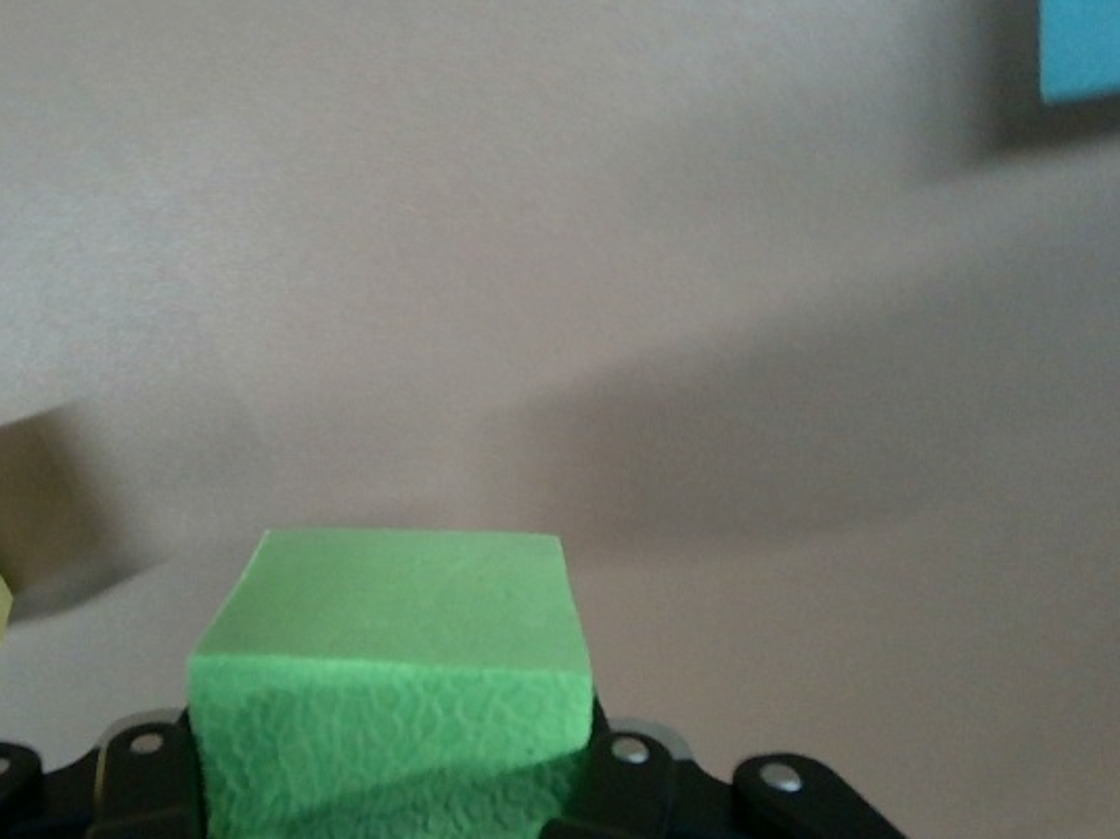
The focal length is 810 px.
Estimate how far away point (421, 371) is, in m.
0.27
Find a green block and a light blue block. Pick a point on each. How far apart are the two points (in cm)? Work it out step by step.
Green block: at (392, 691), depth ~ 11.3 cm
Light blue block: at (1085, 47), depth ~ 21.5 cm
Offset across the image ~ 22.1 cm
Depth offset = 21.5 - 11.3 = 10.2 cm
Straight-line distance = sqrt(offset across the image**2 + depth offset**2) = sqrt(22.1**2 + 10.2**2) = 24.3 cm
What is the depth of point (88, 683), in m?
0.30
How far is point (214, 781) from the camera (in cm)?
11.6
